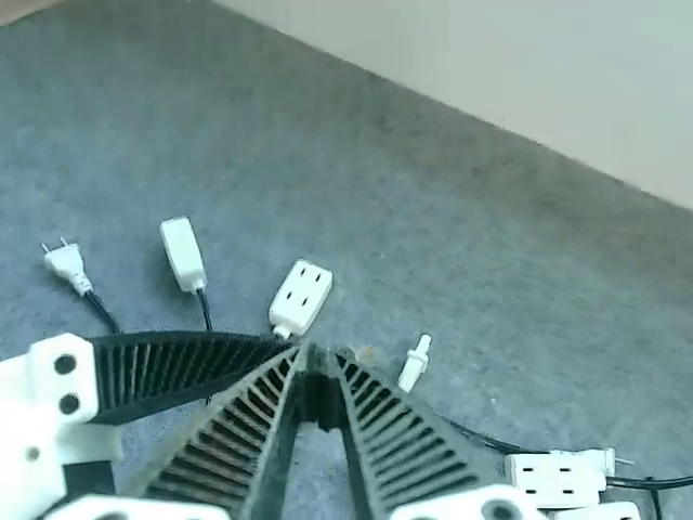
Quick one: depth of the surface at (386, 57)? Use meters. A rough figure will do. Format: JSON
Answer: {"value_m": 0.47}
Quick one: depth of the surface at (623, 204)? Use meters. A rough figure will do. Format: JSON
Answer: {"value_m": 0.43}
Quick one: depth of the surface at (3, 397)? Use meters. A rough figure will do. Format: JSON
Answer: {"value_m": 0.13}
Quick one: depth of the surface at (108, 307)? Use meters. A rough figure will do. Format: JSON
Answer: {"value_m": 0.34}
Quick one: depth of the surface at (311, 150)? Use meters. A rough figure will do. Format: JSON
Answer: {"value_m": 0.43}
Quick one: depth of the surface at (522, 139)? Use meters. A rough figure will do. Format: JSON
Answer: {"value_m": 0.46}
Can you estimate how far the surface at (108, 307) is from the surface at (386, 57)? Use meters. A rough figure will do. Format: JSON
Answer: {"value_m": 0.33}
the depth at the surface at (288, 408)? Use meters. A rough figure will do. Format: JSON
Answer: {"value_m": 0.10}
